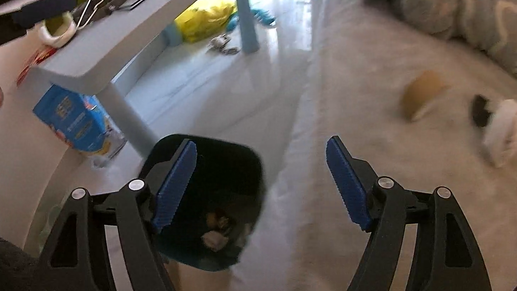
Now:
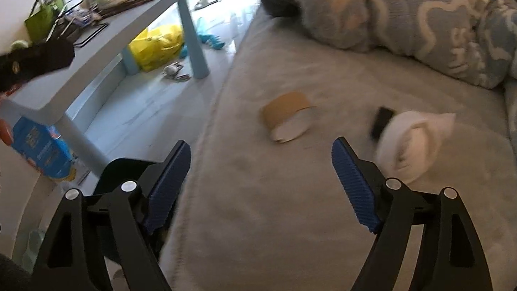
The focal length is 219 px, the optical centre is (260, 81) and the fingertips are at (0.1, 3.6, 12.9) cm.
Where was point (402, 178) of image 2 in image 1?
[501, 161]
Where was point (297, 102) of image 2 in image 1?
[436, 81]
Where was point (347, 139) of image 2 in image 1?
[456, 122]
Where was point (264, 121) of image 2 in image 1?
[405, 99]
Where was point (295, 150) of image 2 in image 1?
[424, 130]
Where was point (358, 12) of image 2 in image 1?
[449, 0]
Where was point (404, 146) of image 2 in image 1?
[513, 129]
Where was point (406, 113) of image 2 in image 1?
[508, 101]
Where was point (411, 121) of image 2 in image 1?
[515, 108]
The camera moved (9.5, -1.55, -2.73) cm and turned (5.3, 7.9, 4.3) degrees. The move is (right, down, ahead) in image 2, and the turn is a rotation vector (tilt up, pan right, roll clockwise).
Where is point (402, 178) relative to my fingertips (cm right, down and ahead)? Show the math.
Same point in image 1: (501, 161)
Lens distortion: too large to triangulate
Estimated depth ≈ 14.2 cm
Right of the camera ≈ 11.9 cm
Down from the camera ≈ 8.1 cm
Offset = (right, down, depth) − fingertips = (11.9, 8.1, 14.2) − (0.1, 3.6, 12.9) = (11.8, 4.5, 1.3) cm
Between the fingers? no
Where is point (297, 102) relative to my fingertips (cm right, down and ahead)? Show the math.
Same point in image 1: (436, 81)
Lens distortion: too large to triangulate
Estimated depth ≈ 18.1 cm
Right of the camera = (x − centre x) × depth ÷ focal length = (297 − 260) × 18.1 ÷ 219 = 3.1 cm
Down from the camera = (y − centre y) × depth ÷ focal length = (102 − 81) × 18.1 ÷ 219 = 1.7 cm
Offset = (right, down, depth) − fingertips = (3.1, 1.7, 18.1) − (0.1, 3.6, 12.9) = (3.0, -1.9, 5.2) cm
Between the fingers? no
